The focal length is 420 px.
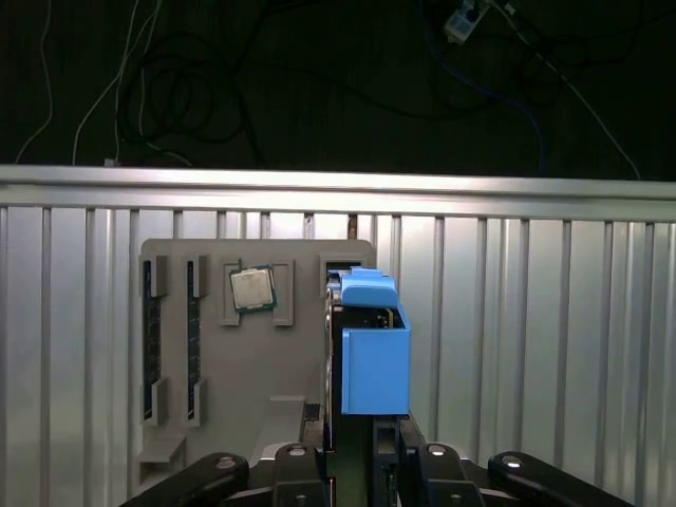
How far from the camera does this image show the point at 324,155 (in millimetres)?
1196

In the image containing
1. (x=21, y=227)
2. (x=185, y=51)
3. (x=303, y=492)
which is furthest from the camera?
(x=185, y=51)

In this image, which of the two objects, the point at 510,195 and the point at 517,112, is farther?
the point at 517,112

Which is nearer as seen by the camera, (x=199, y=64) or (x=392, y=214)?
(x=392, y=214)

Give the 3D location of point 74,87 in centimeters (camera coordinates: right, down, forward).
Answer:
(-75.8, -49.5, 118.8)

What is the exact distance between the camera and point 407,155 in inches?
47.34

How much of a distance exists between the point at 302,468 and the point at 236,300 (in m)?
0.27

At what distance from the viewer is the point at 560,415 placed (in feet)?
1.28

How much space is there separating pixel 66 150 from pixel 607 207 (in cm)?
134.1

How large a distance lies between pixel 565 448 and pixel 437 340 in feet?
0.53

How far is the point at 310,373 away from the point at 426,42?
1.13 metres

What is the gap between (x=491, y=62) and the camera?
119.7 cm

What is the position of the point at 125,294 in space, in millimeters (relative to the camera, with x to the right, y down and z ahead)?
(-194, 32, 379)

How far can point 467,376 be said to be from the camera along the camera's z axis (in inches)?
15.24

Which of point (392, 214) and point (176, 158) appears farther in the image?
point (176, 158)

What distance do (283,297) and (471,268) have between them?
0.569 feet

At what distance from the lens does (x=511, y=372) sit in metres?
0.39

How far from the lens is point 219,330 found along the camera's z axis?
1.218 feet

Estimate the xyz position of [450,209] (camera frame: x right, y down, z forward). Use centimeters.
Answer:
(10.3, -4.5, 38.2)

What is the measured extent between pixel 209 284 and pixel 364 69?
101.9cm

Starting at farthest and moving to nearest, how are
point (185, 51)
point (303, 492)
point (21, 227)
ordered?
point (185, 51) > point (21, 227) > point (303, 492)

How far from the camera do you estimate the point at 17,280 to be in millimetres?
376

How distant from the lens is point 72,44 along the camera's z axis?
1.19m
